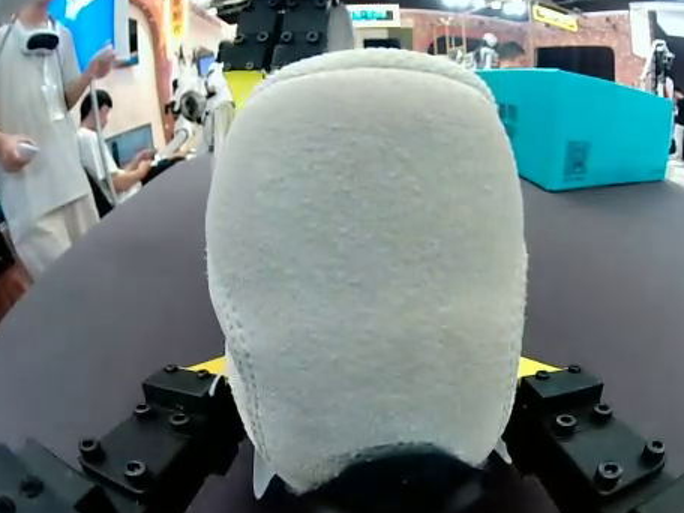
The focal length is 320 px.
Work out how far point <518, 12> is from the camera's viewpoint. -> Around 3931 mm.
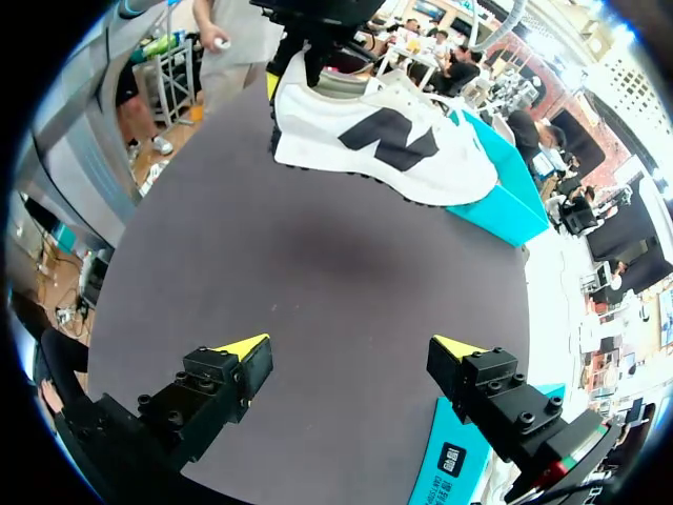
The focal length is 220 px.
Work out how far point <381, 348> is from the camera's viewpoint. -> Around 326 mm.
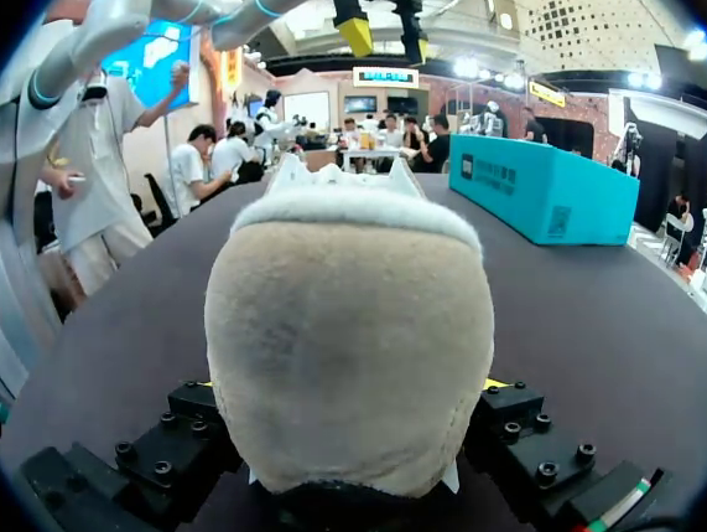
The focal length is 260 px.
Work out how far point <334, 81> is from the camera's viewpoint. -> Around 5309 mm.
